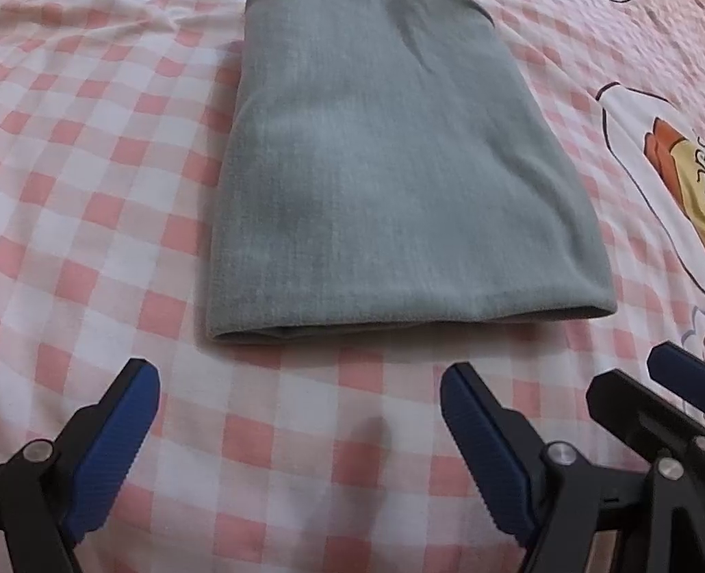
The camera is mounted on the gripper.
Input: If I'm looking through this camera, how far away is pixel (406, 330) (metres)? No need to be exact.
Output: 0.16 metres
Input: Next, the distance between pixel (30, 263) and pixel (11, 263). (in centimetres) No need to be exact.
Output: 1 centimetre
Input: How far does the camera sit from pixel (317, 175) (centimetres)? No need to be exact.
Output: 15 centimetres
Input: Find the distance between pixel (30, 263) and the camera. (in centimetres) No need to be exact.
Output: 13 centimetres
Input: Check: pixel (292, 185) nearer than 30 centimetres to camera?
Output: yep
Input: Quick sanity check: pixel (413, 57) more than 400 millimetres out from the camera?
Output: nope
